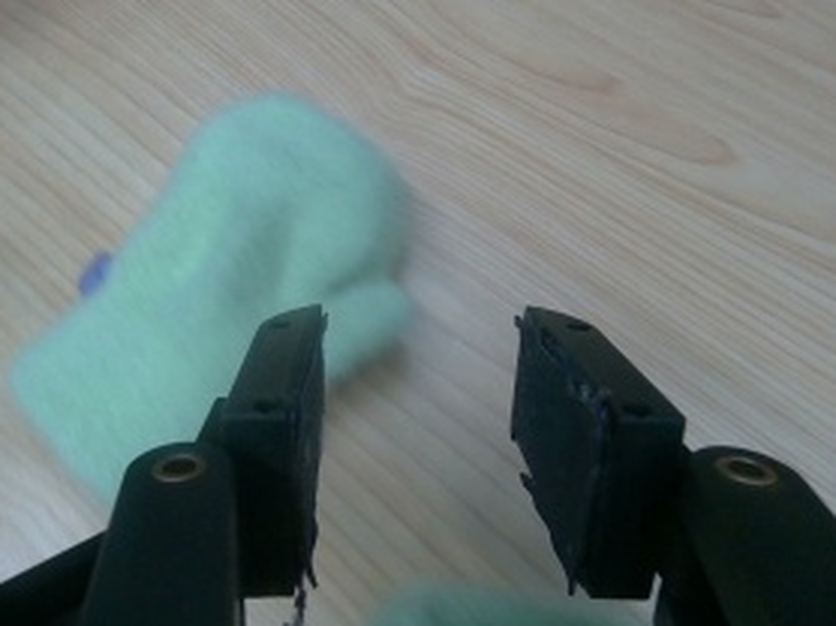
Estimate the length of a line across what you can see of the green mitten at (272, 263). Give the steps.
Real size ≈ 10.8 cm
Edges: (94, 486), (369, 143)
Size in the image = √((369 − 94)² + (486 − 143)²) = 440 px
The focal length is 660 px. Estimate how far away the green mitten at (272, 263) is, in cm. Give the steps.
Depth = focal length × real size ÷ size in the image = 660 × 10.8 ÷ 440 = 16.2 cm
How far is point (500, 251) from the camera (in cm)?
18.8
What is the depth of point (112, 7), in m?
0.23
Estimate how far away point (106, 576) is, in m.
0.06
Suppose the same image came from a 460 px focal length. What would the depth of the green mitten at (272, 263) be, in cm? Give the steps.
Depth = focal length × real size ÷ size in the image = 460 × 10.8 ÷ 440 = 11.3 cm
